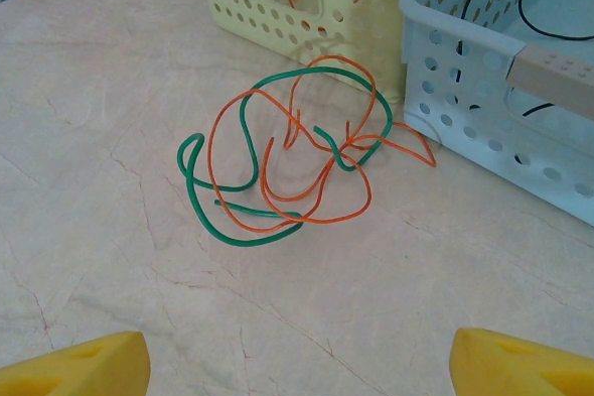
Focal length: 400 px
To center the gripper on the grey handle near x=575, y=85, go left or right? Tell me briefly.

My answer: right.

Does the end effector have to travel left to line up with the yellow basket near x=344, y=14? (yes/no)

No.

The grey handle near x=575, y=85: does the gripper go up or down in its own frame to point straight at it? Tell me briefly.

Move up.

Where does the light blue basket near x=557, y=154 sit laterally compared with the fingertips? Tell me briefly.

Maybe 0.119 m to the right.

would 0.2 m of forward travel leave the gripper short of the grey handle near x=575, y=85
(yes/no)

No.

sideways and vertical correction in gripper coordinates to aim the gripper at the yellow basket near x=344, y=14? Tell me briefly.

You'd move 0.028 m to the right and 0.069 m up.

